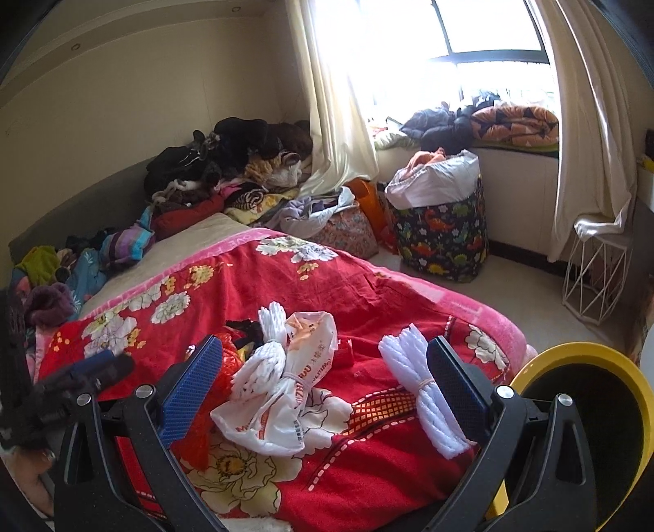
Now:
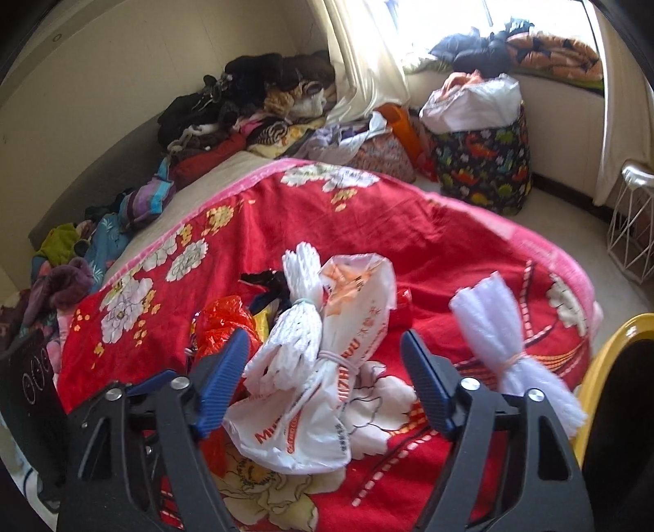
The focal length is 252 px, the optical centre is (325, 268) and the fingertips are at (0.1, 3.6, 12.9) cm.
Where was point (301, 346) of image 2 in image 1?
[272, 363]
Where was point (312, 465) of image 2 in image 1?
[277, 447]
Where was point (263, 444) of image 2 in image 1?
[242, 432]
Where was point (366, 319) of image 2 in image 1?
[315, 352]
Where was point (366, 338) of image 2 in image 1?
[316, 365]
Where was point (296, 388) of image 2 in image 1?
[267, 392]
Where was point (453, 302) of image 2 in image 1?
[380, 344]
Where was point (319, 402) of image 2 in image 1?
[283, 404]
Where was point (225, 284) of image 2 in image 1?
[208, 330]
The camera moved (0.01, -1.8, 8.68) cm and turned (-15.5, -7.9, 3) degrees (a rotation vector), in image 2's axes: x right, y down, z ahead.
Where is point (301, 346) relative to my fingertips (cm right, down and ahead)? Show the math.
Same point in image 1: (272, 363)
Lens distortion: too large to triangulate
Depth by eye ≈ 13.3 cm
Right of the camera ≈ -1.3 cm
Down from the camera ≈ 4.3 cm
From the fingertips = (right, down, depth) - fingertips = (-1.3, 4.3, 13.3) - (0.1, 3.6, 12.9) = (-1.4, 0.7, 0.4) cm
Between the fingers? yes
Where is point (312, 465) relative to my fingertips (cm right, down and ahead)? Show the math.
Same point in image 1: (277, 447)
Lens distortion: noticeable, but triangulation still works here
With the camera's turn undone = (277, 447) rotated by (15.5, 7.9, -3) degrees = (323, 359)
Shift in y = 359 - 465 = -106 px
Pixels from centre = 359 - 268 = 91 px
Depth = (focal length · move down - pixels from centre · move ahead) / shift = (252 · (-1.8) - 91 · 8.68) / (-106) = (-453.6 - 789.88) / (-106) = -1243.48 / (-106) = 11.7 cm
Right of the camera ≈ -0.8 cm
Down from the camera ≈ 11.9 cm
From the fingertips = (right, down, depth) - fingertips = (-0.8, 11.9, 11.7) - (0.1, 3.6, 12.9) = (-0.9, 8.3, -1.2) cm
Between the fingers? no
